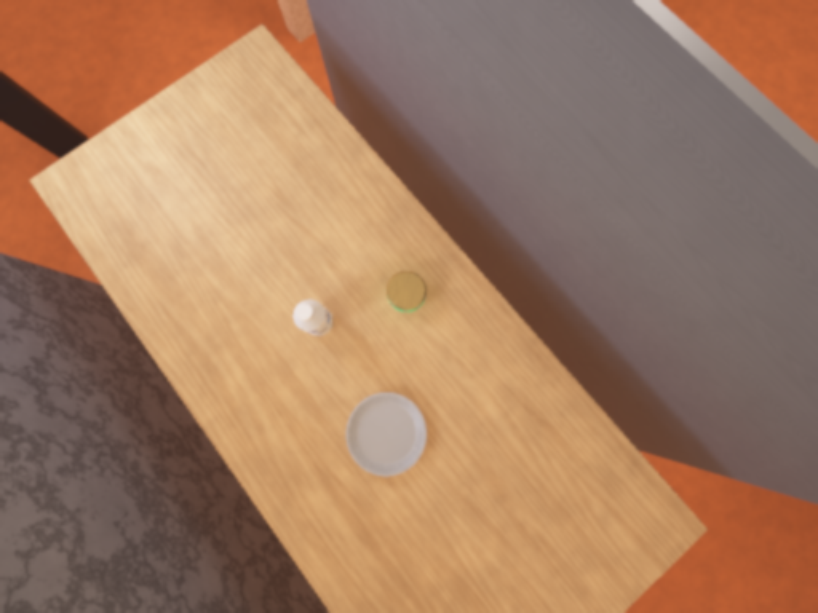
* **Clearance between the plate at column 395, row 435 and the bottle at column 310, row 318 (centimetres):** 16
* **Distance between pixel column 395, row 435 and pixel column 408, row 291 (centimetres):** 30
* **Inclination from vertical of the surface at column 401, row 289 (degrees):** 90
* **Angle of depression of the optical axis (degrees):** 79
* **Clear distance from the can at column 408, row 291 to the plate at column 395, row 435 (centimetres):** 17
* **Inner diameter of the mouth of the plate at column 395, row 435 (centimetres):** 15
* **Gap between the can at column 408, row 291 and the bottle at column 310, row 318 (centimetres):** 12
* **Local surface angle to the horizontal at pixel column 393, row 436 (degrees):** 0
